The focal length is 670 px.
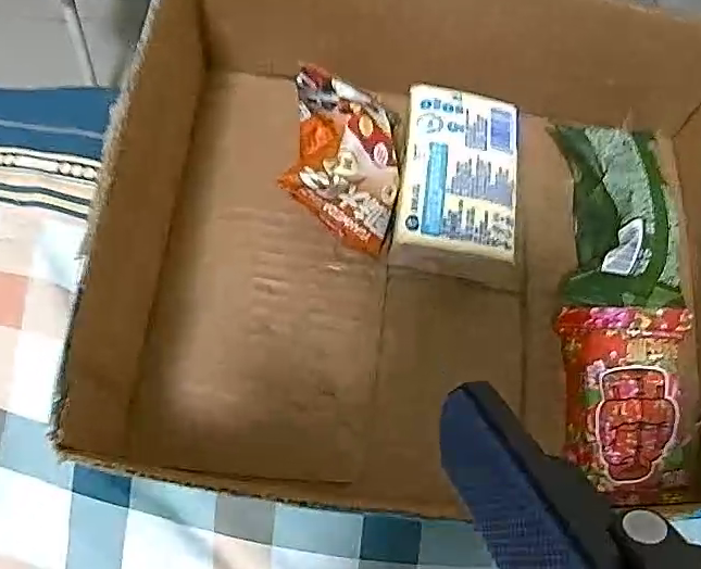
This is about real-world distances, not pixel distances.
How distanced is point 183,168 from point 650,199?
251mm

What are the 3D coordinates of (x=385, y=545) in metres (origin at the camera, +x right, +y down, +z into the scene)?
(0.022, 0.123, 0.303)

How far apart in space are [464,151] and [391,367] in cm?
11.3

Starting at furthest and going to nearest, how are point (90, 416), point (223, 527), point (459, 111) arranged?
point (459, 111)
point (223, 527)
point (90, 416)

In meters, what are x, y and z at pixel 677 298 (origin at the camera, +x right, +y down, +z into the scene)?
(0.181, 0.013, 0.338)

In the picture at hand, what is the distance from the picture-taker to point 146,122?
0.901ft

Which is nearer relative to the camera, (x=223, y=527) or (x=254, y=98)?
(x=223, y=527)

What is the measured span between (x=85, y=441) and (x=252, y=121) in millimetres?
209

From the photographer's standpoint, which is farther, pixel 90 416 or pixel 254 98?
pixel 254 98

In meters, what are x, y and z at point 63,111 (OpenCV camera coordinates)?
(-0.170, -0.104, 0.368)

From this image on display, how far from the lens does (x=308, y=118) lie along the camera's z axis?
326 mm

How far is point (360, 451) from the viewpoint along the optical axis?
320 mm

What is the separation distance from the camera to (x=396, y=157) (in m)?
0.336

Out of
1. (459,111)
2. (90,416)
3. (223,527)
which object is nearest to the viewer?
(90,416)

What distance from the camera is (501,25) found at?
336 mm

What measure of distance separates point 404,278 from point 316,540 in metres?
0.139

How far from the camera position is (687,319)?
334 mm

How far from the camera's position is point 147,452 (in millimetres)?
304

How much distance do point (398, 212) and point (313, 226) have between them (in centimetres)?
5.3

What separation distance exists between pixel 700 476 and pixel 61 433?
32.5 cm

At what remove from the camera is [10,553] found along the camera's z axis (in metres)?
0.272

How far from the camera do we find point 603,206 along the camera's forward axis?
0.347 meters

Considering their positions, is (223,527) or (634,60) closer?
(223,527)
